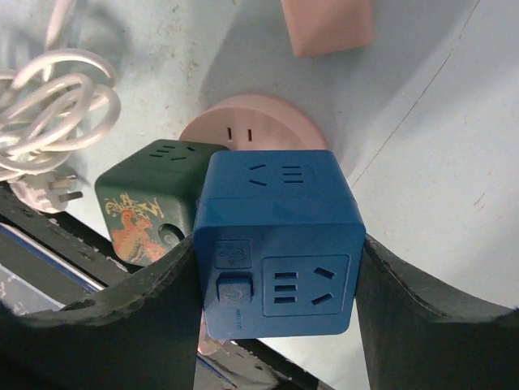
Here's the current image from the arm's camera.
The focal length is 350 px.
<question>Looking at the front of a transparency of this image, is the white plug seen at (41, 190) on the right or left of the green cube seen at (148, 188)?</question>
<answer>left</answer>
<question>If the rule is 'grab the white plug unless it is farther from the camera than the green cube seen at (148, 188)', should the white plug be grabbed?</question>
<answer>no</answer>
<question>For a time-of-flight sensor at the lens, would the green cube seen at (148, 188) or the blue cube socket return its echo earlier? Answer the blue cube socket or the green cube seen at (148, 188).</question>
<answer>the blue cube socket</answer>
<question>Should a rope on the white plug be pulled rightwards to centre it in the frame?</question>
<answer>yes</answer>
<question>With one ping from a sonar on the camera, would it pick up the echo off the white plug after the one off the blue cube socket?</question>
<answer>yes</answer>
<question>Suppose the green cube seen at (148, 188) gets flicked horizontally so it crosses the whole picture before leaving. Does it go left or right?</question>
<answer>right</answer>
